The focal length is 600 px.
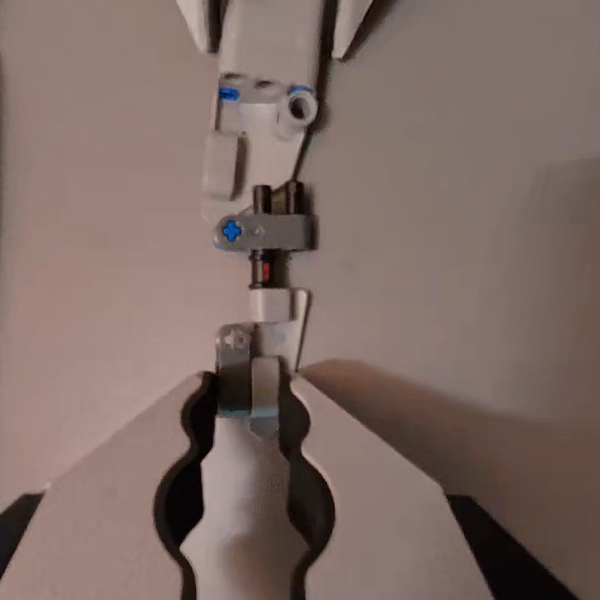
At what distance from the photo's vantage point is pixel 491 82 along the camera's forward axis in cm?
16.1

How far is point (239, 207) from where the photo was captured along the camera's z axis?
164 millimetres

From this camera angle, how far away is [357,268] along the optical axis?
160mm

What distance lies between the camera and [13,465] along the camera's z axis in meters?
0.165

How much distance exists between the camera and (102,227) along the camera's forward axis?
17.0 centimetres

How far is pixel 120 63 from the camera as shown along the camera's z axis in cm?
17.4

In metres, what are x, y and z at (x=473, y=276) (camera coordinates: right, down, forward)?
(0.041, -0.003, 0.156)

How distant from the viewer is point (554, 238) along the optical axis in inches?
6.09

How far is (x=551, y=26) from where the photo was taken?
0.528 ft

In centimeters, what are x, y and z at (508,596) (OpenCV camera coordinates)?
(2.7, 3.9, 7.4)

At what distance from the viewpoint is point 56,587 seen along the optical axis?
2.75 inches
